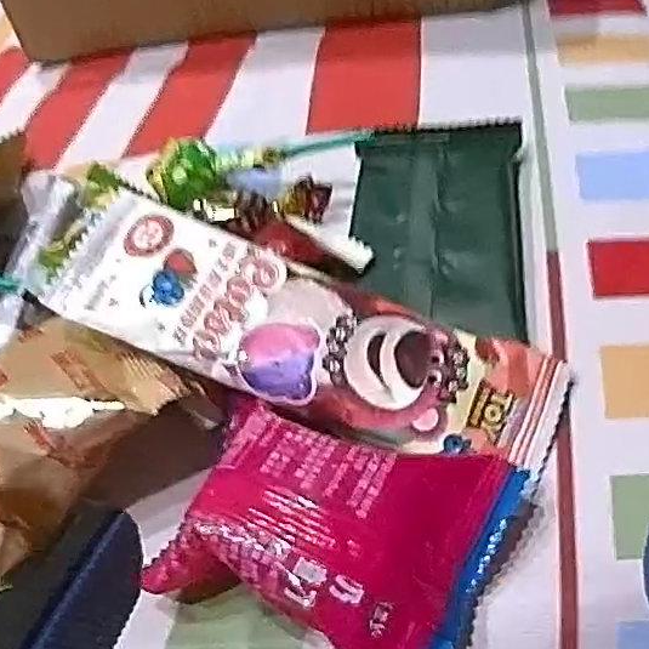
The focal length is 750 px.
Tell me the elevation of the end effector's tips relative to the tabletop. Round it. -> about 3 centimetres
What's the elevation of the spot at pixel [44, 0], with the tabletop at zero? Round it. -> about 4 centimetres
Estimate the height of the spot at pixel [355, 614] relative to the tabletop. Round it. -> about 2 centimetres
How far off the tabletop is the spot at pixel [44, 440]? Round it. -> about 3 centimetres
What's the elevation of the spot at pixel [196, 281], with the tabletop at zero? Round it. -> about 3 centimetres
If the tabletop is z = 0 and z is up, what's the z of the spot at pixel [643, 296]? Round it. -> about 0 centimetres
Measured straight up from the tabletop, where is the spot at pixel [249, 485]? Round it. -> about 3 centimetres
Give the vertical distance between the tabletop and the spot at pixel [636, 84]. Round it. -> about 0 centimetres
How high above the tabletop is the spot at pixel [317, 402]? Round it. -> about 2 centimetres
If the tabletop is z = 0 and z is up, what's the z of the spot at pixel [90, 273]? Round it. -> about 3 centimetres
